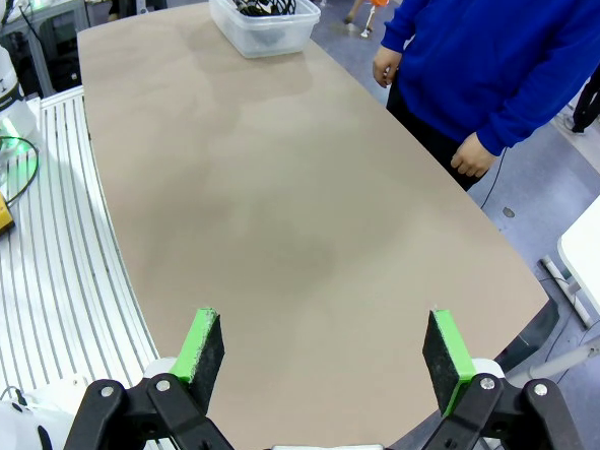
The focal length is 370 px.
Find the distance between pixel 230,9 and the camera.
Roughly 73.4cm.
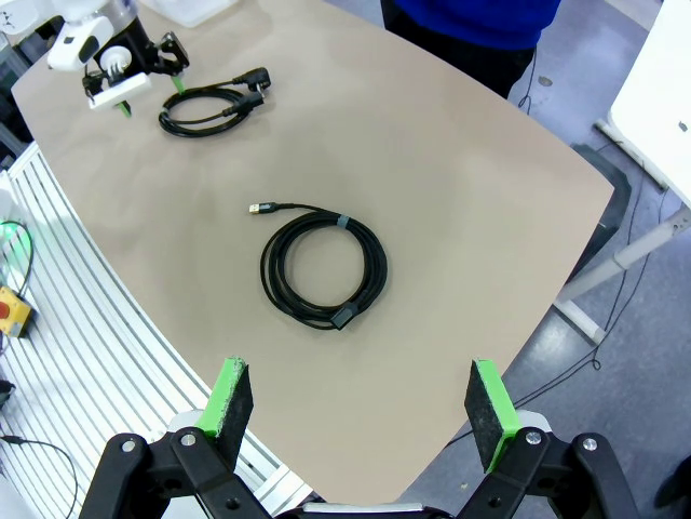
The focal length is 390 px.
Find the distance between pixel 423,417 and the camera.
Roughly 41.7cm.
